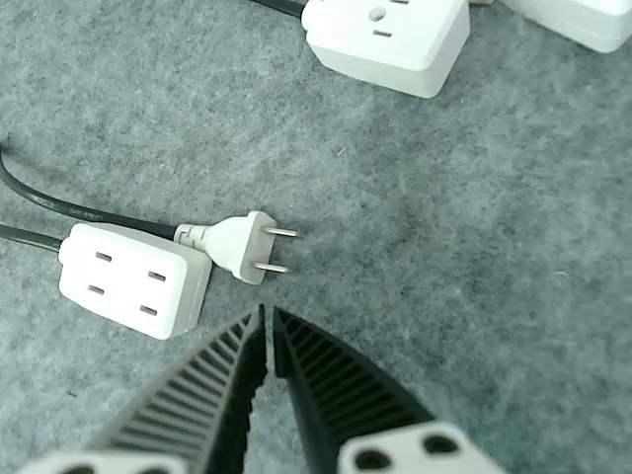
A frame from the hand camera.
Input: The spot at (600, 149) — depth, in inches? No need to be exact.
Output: Approximately 5 in
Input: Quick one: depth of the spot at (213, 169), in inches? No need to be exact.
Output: Approximately 7 in
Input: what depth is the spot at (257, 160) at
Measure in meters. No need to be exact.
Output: Approximately 0.17 m
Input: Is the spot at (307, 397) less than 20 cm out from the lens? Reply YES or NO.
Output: YES
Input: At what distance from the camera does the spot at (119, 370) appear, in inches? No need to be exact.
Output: Approximately 7 in
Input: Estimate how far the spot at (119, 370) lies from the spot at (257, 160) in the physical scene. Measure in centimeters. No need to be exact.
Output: Approximately 10 cm
